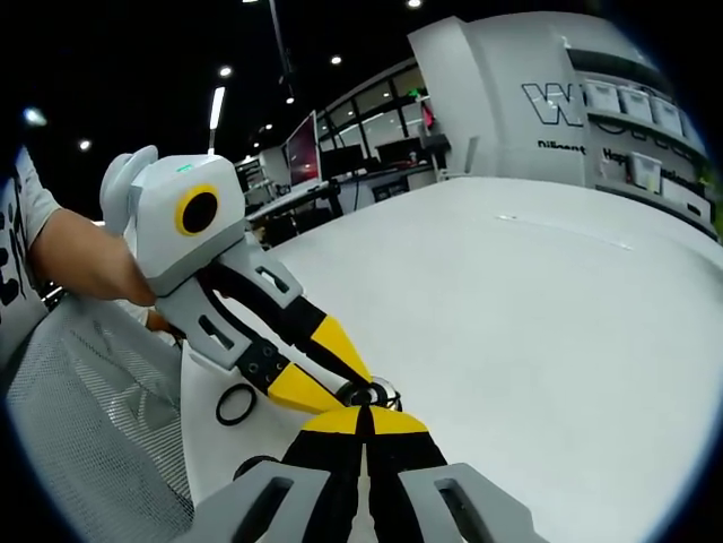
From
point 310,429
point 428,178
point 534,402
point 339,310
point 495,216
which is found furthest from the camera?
point 428,178

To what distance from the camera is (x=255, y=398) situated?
171 mm

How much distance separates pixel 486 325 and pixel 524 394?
0.246 feet

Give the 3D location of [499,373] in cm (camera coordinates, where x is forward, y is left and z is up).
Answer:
(13.9, -9.4, -6.1)

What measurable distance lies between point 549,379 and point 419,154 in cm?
276.3

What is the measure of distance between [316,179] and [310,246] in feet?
0.91

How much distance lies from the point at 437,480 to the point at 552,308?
8.03 inches

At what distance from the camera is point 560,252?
246mm

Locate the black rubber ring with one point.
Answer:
(376, 395)

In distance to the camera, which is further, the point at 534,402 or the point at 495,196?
the point at 495,196

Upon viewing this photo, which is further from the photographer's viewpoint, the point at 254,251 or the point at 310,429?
the point at 254,251

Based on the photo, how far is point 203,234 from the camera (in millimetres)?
109

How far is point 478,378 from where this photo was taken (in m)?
0.14

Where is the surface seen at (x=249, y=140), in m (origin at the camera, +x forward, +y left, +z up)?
(3.791, 2.354, 2.968)

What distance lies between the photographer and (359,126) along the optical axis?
3718 mm

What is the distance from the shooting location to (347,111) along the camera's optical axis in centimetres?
370.0

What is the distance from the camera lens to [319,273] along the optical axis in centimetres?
36.6

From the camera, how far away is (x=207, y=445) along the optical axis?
0.424 feet
